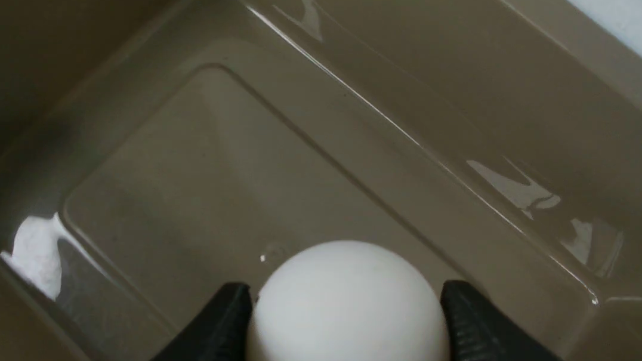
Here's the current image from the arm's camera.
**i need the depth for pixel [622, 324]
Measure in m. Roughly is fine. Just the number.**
0.22

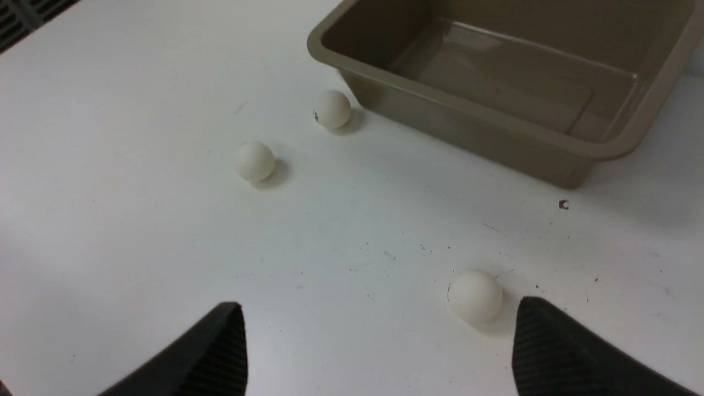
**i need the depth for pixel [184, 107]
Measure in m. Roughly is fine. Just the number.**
0.58

